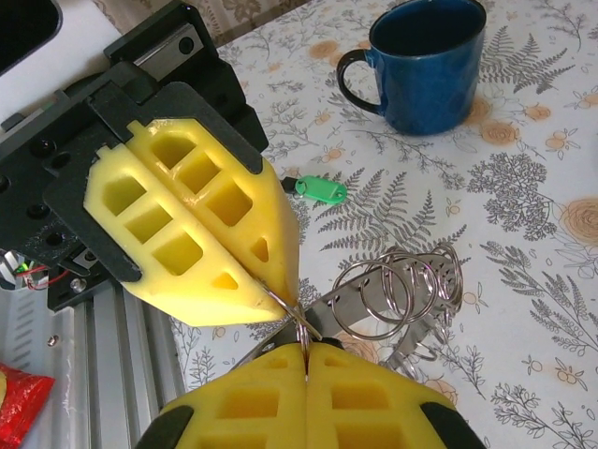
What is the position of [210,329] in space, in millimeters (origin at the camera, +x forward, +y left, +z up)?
(283, 69, -81)

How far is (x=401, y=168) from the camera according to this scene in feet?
1.053

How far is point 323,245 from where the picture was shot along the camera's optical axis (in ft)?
0.977

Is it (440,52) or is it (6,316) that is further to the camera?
(6,316)

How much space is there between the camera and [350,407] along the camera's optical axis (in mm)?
72

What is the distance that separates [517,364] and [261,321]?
189mm

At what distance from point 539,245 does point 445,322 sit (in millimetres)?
88

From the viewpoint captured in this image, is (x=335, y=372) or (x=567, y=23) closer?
(x=335, y=372)

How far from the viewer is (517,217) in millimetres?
265

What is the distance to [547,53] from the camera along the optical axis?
1.157 feet

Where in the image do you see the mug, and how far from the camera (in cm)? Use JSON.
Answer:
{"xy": [425, 65], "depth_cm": 26.8}

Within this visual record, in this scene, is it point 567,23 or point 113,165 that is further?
point 567,23

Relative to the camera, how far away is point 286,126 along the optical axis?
1.312 feet

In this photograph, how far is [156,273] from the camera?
0.094 m

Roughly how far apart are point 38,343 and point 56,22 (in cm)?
32.0

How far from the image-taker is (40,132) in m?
0.104

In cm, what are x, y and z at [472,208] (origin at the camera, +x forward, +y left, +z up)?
(27.9, -13.3, 1.2)

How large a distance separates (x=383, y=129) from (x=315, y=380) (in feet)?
1.044

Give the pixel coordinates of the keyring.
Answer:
[397,290]

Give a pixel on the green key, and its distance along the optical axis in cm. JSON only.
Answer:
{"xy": [317, 189], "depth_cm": 32.6}
